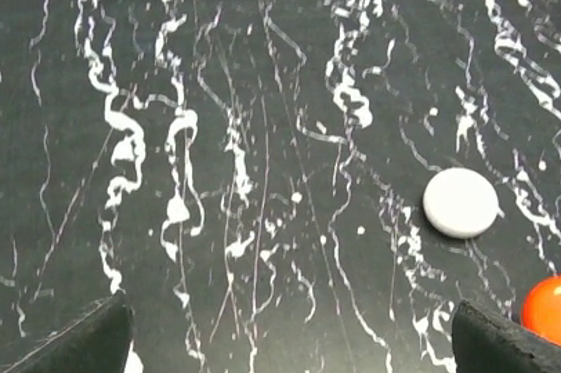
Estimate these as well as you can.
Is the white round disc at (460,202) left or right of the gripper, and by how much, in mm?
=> right 110 mm
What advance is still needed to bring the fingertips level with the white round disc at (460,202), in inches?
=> 6.7 in
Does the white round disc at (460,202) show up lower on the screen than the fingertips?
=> no
